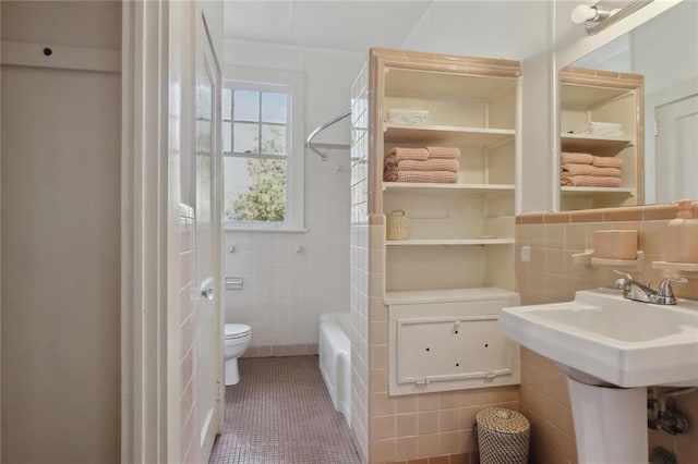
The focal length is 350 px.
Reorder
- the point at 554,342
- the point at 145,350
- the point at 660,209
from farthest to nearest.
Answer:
the point at 660,209 → the point at 554,342 → the point at 145,350

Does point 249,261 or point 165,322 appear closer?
point 165,322

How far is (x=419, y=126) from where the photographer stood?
1779 mm

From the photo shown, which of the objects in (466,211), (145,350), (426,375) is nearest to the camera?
(145,350)

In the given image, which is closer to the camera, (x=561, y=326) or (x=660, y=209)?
(x=561, y=326)

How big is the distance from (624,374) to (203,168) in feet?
5.35

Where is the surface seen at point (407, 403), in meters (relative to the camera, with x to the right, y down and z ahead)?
(0.29, 0.84, 1.73)

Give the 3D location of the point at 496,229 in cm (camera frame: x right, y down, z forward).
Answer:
(85, -2, 203)

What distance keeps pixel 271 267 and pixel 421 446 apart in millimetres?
1977

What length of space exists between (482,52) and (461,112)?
0.34 m

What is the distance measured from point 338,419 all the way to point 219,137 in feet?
6.06

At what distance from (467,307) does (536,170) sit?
771mm

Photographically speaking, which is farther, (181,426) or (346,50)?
(346,50)

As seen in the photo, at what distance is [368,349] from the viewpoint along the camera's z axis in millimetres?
1722

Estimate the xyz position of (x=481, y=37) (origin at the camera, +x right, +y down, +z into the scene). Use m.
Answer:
(0.77, -1.13, 2.04)

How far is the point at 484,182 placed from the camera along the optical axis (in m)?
2.13

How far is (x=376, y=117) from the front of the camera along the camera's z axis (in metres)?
1.71

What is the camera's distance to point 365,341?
1.76 meters

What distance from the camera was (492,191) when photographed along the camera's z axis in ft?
6.54

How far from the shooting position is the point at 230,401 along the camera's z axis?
94.3 inches

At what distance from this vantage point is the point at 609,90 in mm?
1391

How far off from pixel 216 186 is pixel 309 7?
1653 millimetres

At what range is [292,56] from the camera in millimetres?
3273
